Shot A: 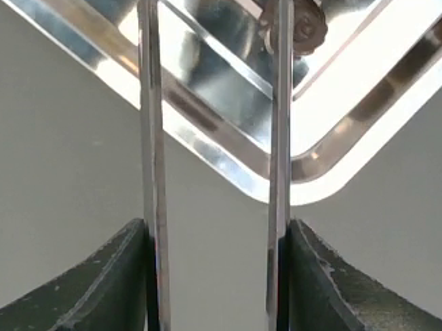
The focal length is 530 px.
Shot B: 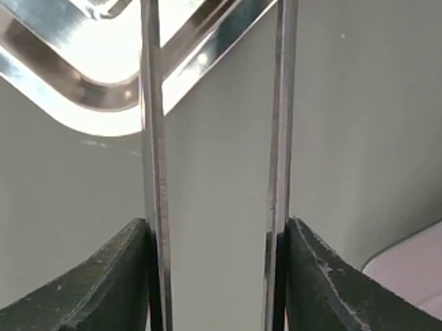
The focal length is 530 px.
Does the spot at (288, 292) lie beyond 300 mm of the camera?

no

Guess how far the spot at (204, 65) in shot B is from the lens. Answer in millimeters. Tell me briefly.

About 216 mm.

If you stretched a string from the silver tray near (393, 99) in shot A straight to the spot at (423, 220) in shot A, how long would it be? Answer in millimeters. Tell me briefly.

Approximately 68 mm.

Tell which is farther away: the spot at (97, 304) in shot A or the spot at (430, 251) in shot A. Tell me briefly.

Probably the spot at (430, 251) in shot A.

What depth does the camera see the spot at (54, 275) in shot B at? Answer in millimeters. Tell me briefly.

Approximately 270 mm.

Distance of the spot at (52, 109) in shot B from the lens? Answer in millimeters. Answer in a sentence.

The spot at (52, 109) in shot B sits about 223 mm away.

